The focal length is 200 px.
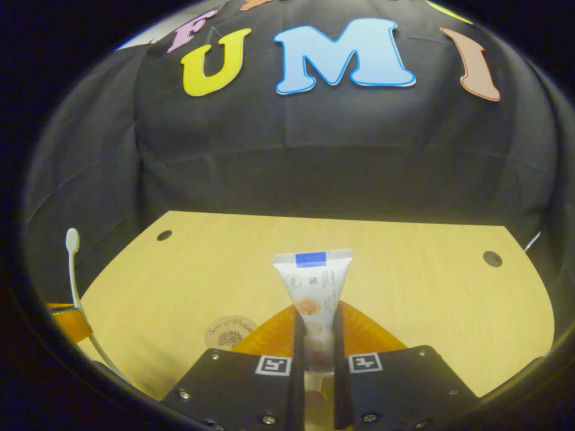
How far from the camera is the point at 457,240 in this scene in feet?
1.052

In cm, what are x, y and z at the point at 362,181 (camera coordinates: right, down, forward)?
(19.5, -10.4, 48.8)

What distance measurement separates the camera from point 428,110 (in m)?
0.321

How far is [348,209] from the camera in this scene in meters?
0.538

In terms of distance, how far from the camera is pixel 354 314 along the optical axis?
0.110 meters

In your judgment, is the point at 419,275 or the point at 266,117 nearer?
the point at 419,275

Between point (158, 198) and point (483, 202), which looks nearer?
point (483, 202)

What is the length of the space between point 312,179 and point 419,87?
0.423 m

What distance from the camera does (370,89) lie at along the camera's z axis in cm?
36.4

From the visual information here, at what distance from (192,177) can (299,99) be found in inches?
19.80

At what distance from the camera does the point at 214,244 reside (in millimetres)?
445

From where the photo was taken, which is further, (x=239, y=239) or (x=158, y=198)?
(x=158, y=198)

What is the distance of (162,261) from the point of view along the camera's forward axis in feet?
1.326

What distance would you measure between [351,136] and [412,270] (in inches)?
15.07

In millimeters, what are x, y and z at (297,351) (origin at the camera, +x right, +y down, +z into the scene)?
(2, 78, 78)

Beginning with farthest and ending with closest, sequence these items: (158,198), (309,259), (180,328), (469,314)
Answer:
1. (158,198)
2. (180,328)
3. (469,314)
4. (309,259)

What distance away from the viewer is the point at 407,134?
0.381 meters

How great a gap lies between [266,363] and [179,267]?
402mm

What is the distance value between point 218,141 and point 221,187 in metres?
0.184

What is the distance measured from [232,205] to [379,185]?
1.616 feet

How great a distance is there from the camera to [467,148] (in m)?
0.315

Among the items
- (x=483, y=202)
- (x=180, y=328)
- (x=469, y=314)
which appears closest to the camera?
(x=469, y=314)

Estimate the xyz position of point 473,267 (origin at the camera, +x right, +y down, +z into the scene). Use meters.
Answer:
(0.362, 0.117, 0.243)
